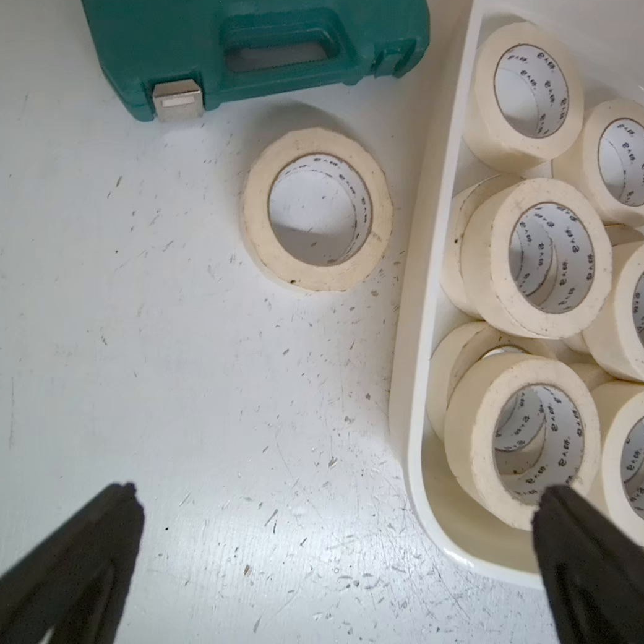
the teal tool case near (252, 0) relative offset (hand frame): left 0.059 metres, up 0.115 metres and forward 0.271 metres
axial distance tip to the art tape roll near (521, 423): 0.202 metres
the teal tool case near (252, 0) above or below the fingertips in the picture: above
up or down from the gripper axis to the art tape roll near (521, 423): down
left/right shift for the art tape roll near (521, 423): right 0.157 metres
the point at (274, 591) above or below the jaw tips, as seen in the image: below
